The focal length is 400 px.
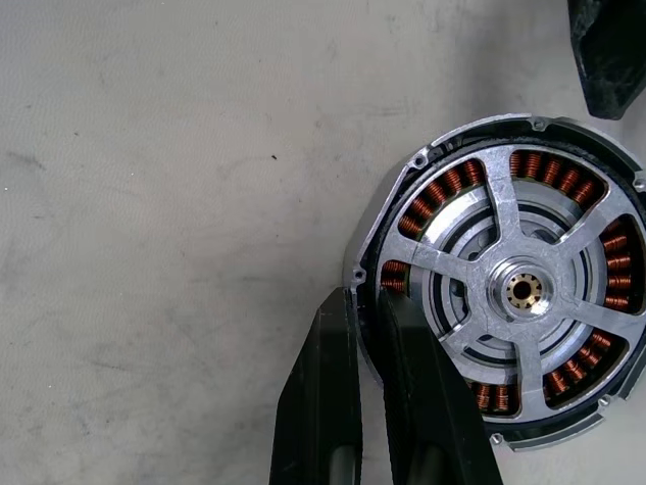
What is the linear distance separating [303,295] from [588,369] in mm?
78

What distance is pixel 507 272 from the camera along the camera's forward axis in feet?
0.315

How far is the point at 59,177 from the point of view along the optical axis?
10.0 cm

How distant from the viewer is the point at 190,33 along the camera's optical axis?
108 mm

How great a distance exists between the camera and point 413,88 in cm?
12.7

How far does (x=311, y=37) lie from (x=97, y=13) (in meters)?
0.056

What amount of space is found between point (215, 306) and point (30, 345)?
46 mm

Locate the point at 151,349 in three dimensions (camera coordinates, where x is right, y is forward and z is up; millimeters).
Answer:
(-46, 108, -29)

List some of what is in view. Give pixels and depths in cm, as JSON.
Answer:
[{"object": "silver spoked rotor", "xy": [518, 289], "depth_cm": 9.8}, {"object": "round copper-wound motor housing", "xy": [378, 234], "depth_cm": 10.2}]

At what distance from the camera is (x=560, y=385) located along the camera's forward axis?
0.103 m

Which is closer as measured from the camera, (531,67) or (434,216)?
(434,216)

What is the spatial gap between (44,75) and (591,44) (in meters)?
0.135

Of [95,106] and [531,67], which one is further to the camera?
[531,67]

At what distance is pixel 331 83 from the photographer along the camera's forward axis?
0.392 ft

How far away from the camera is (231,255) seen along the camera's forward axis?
11.2cm

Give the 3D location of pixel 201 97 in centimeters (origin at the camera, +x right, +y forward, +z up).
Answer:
(-3.3, 10.9, 3.9)

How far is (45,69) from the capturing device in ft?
0.322
